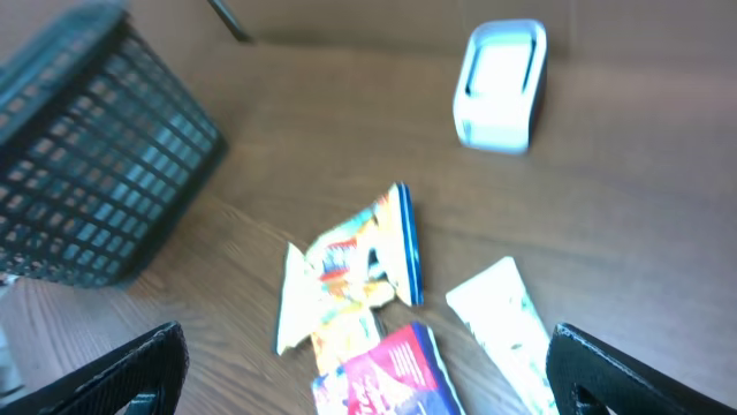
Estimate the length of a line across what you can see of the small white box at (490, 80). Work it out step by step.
Actual size ≈ 10.0 cm
Endpoints: (460, 73), (542, 93)
Apparent size = √((542 − 460)² + (93 − 73)²) = 84 px
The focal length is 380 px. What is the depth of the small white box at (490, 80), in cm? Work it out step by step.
Depth = focal length × actual size / apparent size = 380 × 10.0 / 84 = 45.2 cm
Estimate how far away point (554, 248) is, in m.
0.379
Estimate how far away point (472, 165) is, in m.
0.471
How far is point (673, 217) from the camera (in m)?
0.349
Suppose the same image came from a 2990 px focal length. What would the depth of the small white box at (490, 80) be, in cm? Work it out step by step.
Depth = focal length × actual size / apparent size = 2990 × 10.0 / 84 = 356.0 cm
